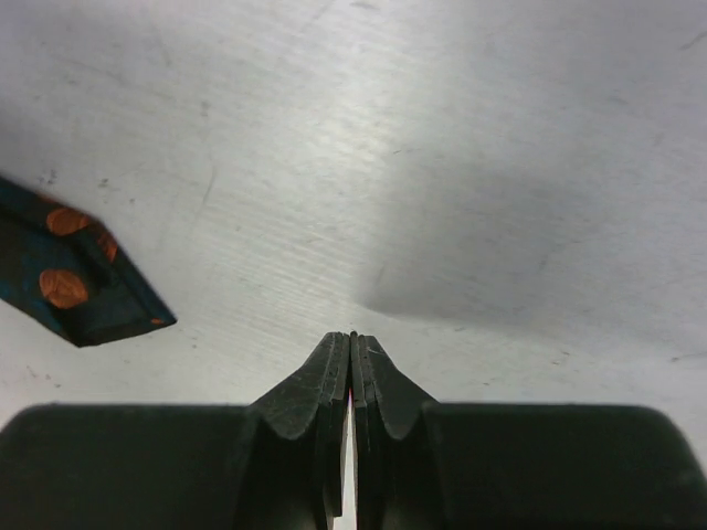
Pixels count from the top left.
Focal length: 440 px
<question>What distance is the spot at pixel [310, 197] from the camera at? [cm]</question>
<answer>14.5cm.</answer>
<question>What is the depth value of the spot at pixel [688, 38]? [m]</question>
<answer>0.098m.</answer>
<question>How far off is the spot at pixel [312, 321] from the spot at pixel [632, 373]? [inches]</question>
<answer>4.7in.</answer>
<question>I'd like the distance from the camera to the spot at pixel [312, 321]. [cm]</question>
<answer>17.7cm.</answer>
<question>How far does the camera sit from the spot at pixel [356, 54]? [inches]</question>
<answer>4.6in.</answer>
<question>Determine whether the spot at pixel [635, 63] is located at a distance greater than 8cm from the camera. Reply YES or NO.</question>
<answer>YES.</answer>
